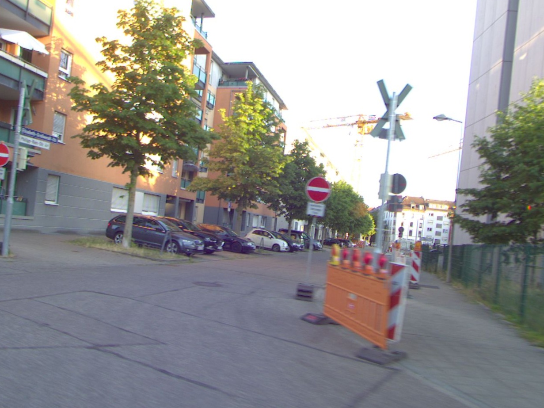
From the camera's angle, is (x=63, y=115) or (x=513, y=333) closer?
(x=513, y=333)

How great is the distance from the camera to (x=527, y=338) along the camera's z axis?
8034 millimetres

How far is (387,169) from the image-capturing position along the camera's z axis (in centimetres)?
935

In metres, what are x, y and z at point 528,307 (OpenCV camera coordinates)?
(5.23, 2.06, 9.17)

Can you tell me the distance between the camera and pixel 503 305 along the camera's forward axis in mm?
11358

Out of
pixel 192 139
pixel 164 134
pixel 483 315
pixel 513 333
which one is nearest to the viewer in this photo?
pixel 513 333

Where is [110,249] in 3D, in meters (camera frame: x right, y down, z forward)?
(-6.04, 1.64, 15.90)

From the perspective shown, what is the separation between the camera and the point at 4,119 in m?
19.5

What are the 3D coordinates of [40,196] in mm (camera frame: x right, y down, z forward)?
(-10371, -322, 18919)

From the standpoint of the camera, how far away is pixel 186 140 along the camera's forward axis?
54.5ft

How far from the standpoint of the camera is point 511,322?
9.75 meters

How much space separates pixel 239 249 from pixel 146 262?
11.2 metres

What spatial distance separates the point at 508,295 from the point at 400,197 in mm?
3714

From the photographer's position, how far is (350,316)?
7.10m

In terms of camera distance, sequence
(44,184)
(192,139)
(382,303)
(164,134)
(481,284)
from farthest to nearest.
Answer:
(44,184) → (192,139) → (164,134) → (481,284) → (382,303)

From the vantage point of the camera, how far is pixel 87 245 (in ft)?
52.9

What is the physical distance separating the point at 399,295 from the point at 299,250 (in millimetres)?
29945

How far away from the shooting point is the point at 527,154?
1888 cm

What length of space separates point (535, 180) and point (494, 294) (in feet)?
23.9

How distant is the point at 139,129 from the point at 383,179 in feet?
32.6

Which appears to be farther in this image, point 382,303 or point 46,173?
point 46,173

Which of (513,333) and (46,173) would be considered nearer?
(513,333)

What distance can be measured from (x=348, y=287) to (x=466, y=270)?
39.3 feet
